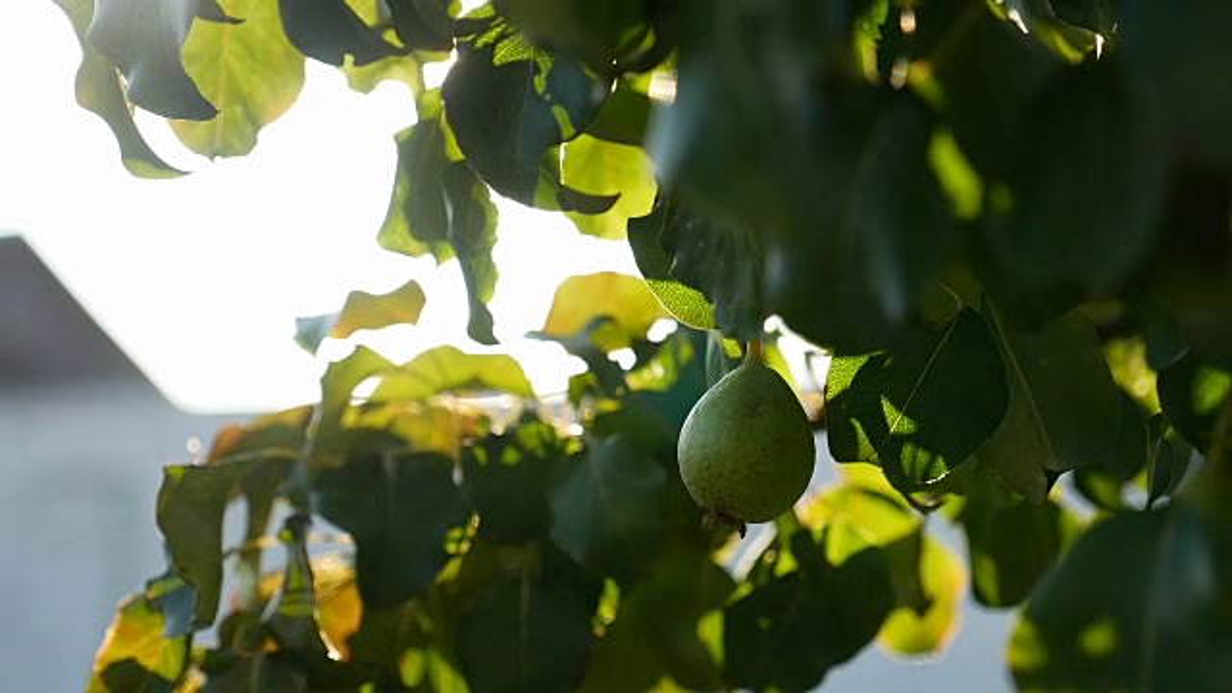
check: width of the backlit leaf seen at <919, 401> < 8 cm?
Yes.
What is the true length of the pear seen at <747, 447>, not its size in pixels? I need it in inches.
2.3 in.
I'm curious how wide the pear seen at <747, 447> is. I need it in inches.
1.7 in.
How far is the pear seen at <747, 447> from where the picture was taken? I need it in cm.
76.6 cm.
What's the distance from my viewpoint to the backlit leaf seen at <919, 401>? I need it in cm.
78.3 cm.
